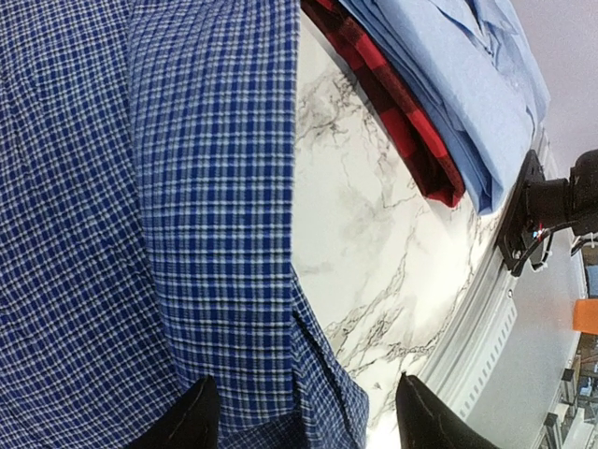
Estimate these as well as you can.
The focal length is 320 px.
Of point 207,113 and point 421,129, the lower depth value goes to point 207,113.
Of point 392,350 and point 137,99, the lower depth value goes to point 137,99.
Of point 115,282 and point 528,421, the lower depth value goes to point 115,282.
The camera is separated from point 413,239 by 23.4 cm.
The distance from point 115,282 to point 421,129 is 20.7 cm.
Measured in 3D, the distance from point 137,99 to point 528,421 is 66.2 cm.
